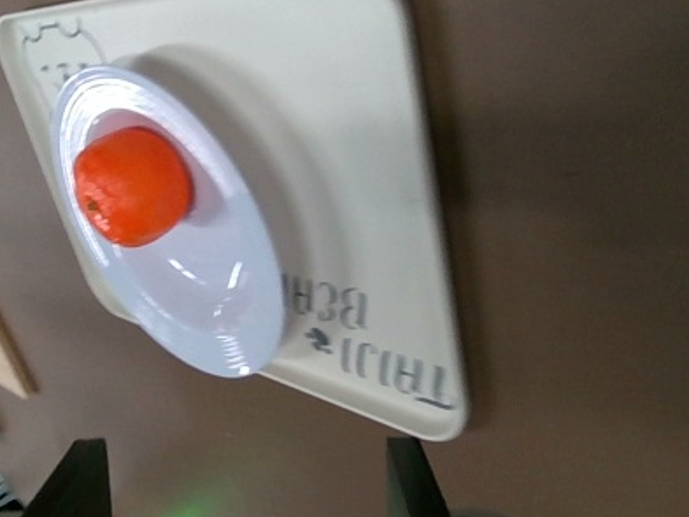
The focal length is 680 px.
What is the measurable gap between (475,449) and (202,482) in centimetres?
39.1

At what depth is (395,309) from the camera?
1.228 feet

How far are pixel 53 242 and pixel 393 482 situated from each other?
1.939 feet

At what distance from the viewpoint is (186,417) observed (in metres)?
0.64

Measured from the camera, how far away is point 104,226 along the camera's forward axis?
1.366ft

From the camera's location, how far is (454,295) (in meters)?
0.34

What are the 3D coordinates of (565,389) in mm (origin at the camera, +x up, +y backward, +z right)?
(-61, -331, 103)

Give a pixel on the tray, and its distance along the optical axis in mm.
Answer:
(340, 90), 321 mm

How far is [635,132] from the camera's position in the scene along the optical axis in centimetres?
24.9

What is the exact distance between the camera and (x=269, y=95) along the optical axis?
0.35 meters

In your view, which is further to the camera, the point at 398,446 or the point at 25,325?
the point at 25,325

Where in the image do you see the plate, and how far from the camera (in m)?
[209, 300], 0.479 m

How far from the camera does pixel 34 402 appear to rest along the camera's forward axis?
3.273ft

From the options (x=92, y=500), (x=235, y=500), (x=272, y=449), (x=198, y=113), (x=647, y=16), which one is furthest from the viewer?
(x=235, y=500)

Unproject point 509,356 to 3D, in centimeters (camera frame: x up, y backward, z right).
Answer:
(-4.7, -34.3, 8.0)

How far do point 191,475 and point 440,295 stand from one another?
0.46 m

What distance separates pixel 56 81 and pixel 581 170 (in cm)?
39.2

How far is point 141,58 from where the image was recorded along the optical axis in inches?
16.15

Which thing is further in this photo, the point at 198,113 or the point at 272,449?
the point at 272,449
